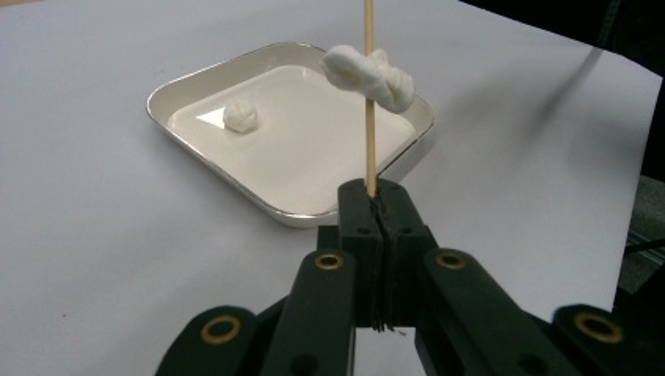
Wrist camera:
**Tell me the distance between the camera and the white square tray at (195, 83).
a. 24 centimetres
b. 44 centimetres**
a.

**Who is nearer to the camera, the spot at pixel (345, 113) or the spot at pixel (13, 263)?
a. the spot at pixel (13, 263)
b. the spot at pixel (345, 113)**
a.

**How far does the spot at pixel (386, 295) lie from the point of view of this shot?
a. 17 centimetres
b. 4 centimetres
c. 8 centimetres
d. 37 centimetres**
c.

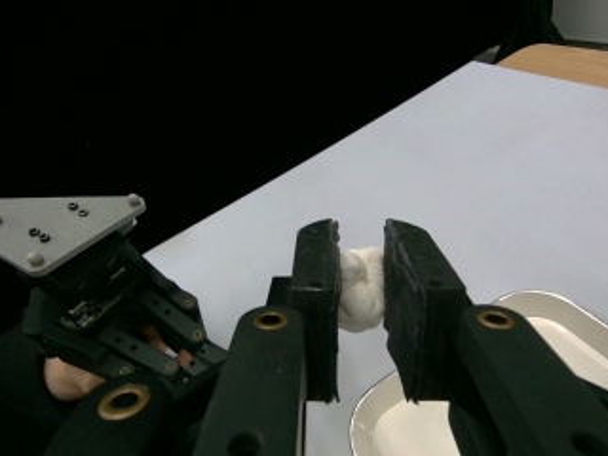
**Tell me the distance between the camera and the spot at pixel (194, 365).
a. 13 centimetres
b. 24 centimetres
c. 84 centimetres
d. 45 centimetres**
b.

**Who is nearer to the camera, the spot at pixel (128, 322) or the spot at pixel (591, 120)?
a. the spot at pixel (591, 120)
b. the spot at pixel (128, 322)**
b.

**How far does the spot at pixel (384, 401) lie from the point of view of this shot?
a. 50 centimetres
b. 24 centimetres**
b.

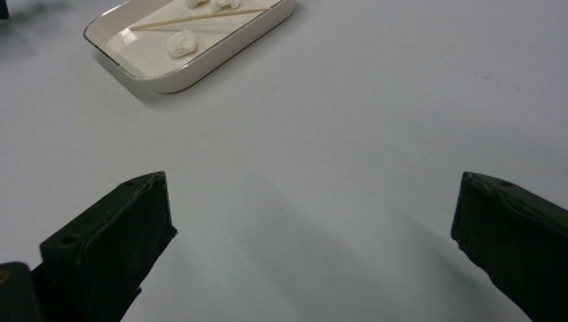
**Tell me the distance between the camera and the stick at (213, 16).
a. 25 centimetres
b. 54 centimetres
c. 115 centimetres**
a.

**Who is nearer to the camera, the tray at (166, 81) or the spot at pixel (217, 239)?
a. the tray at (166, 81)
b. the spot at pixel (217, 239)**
b.

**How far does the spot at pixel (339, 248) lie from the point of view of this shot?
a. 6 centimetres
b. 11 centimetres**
b.

